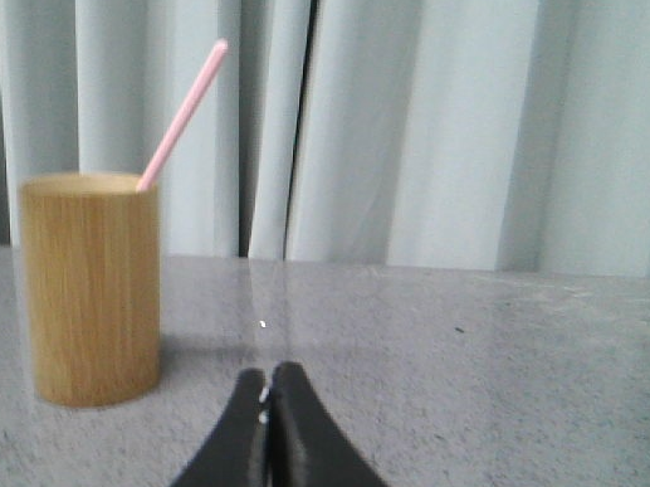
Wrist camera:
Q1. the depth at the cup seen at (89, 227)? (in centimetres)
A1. It's about 34.3 cm away.

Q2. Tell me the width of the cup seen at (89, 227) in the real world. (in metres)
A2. Probably around 0.076 m.

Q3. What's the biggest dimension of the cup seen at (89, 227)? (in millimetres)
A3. Around 150 mm, longest side.

